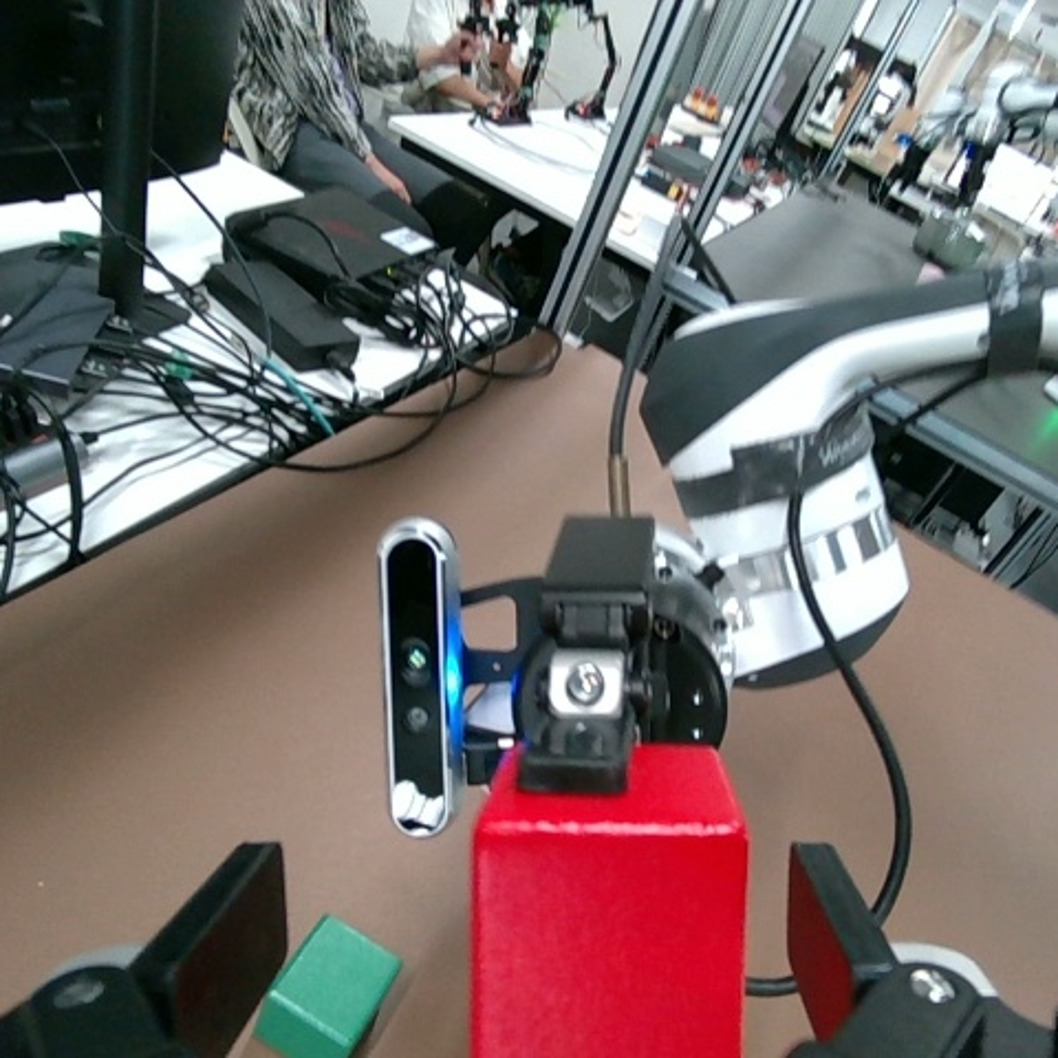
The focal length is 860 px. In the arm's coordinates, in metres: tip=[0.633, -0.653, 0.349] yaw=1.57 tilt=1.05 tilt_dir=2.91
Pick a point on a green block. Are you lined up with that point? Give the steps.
Green block: pixel (325, 1001)
Where the gripper would land if lowered straight down: (499, 925)
Gap right in the picture: about -0.008 m
Gap up in the picture: about 0.105 m, ignoring height (the point only appears below the landing spot because of the viewpoint)
Picture right, in the arm's axes = (cos(yaw), sin(yaw)) = (cos(1.57), sin(1.57)) = (0.001, 1.000)
Picture up, in the arm's axes = (-sin(yaw), cos(yaw)) = (-1.000, 0.001)
Move = gap right * picture right + gap up * picture up = -0.008 * (0.001, 1.000) + 0.105 * (-1.000, 0.001) = (-0.105, -0.008) m
Goal = tip + move = (0.633, -0.653) + (-0.105, -0.008) = (0.528, -0.661) m
Distance to move = sqrt((-0.105)^2 + (-0.008)^2) = 0.105 m
Lined up (within 0.02 m)? 0.105 >= 0.02, so no
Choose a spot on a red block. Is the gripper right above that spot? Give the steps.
Red block: pixel (609, 898)
Where the gripper would land if lowered straight down: (499, 925)
Gap right in the picture: about 0.020 m
Gap up in the picture: about 0.004 m
Picture right, in the arm's axes = (cos(yaw), sin(yaw)) = (cos(1.57), sin(1.57)) = (0.001, 1.000)
Picture up, in the arm's axes = (-sin(yaw), cos(yaw)) = (-1.000, 0.001)
Move = gap right * picture right + gap up * picture up = 0.020 * (0.001, 1.000) + 0.004 * (-1.000, 0.001) = (-0.004, 0.020) m
Goal = tip + move = (0.633, -0.653) + (-0.004, 0.020) = (0.629, -0.633) m
Distance to move = sqrt((-0.004)^2 + 0.020^2) = 0.02040 m
Lined up (within 0.02 m)? 0.02040 >= 0.02, so no
